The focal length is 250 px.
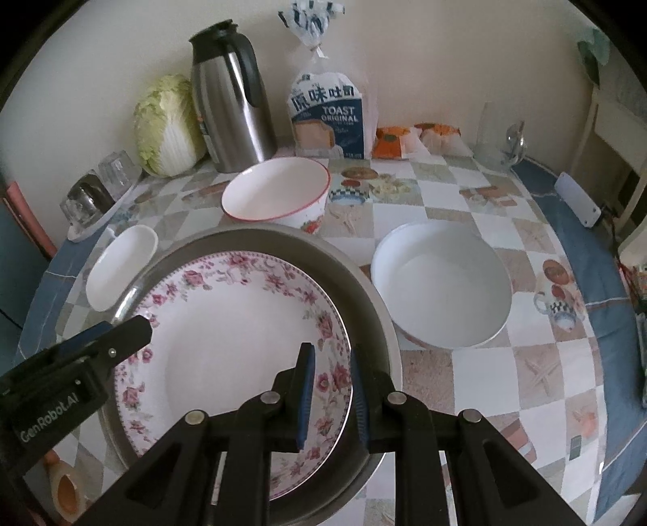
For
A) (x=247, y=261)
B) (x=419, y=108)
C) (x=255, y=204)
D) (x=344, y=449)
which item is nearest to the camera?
(x=344, y=449)

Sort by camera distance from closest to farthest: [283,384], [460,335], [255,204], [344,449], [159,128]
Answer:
1. [283,384]
2. [344,449]
3. [460,335]
4. [255,204]
5. [159,128]

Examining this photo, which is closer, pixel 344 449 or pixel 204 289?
pixel 344 449

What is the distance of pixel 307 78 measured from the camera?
10.42 inches

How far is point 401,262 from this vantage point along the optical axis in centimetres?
20.2

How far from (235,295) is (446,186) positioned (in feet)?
1.040

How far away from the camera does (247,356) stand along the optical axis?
17.3 centimetres

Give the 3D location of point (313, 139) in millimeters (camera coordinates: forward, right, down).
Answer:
(349, -23, -232)

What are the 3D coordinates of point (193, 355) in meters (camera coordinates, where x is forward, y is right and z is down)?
(0.171, -0.107, 0.055)

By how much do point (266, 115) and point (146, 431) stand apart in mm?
457

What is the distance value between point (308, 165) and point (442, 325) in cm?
21.6

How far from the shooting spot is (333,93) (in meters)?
0.277

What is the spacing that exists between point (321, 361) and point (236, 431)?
10.3 cm

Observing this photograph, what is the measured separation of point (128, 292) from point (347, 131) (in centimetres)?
35.4

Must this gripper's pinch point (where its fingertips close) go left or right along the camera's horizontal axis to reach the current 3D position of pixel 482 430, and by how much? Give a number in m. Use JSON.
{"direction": "right", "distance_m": 0.043}

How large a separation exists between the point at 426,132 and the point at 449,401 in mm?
422

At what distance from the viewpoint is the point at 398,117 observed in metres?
0.391

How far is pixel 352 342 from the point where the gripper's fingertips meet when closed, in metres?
0.025

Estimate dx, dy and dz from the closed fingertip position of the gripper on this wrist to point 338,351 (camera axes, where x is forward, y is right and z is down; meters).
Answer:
(0.022, 0.005, 0.005)

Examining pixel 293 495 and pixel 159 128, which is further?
pixel 159 128

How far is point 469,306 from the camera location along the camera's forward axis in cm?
17.8

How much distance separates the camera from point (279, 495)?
0.316 ft

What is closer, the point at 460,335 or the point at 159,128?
the point at 460,335

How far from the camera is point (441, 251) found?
0.202 metres

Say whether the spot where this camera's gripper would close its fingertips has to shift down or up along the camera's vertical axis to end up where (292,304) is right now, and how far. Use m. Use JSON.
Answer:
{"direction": "up", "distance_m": 0.022}

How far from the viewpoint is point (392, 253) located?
195 mm

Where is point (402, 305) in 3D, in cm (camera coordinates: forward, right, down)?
(19.1, 5.9, 1.6)
